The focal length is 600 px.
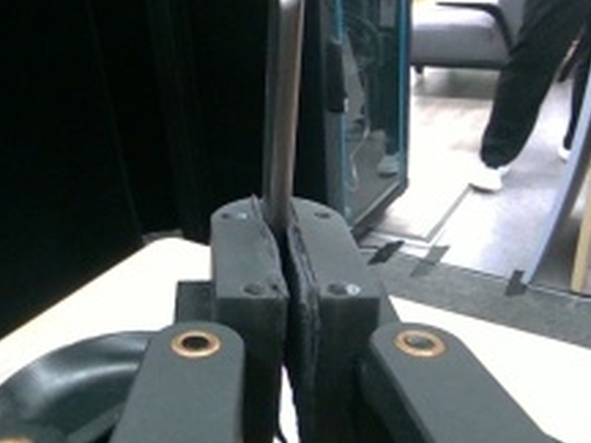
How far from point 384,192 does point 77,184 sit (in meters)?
1.075

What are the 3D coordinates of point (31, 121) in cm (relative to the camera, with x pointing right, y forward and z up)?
(-58.0, 124.3, 22.0)

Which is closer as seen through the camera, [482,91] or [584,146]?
[584,146]

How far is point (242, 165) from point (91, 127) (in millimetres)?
408

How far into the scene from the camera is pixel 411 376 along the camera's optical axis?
0.068 meters

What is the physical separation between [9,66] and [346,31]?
2.848 feet

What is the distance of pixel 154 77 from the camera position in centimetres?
153.8

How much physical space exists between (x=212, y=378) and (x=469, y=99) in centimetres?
348.2

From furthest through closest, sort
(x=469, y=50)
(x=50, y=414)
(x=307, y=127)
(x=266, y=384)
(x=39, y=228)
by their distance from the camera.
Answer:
(x=469, y=50) → (x=307, y=127) → (x=39, y=228) → (x=50, y=414) → (x=266, y=384)

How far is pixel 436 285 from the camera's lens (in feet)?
5.778

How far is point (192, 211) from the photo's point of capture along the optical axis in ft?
5.501

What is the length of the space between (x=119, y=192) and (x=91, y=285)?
3.085 ft

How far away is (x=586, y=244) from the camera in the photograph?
1.649m

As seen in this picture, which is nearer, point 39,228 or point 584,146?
point 39,228

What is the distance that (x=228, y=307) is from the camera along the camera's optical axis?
7.8 centimetres

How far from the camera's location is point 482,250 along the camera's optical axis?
1.938 metres

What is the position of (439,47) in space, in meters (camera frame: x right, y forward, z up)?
(0.705, 3.053, 0.867)

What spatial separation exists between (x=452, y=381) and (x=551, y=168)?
2.591m

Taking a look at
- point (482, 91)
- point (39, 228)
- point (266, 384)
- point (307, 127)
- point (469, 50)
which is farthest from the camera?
point (482, 91)

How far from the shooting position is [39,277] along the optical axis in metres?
1.324

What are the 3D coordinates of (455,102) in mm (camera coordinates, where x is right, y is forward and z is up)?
(854, 3338, 646)

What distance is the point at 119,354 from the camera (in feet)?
1.598

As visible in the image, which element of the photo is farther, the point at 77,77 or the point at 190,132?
the point at 190,132
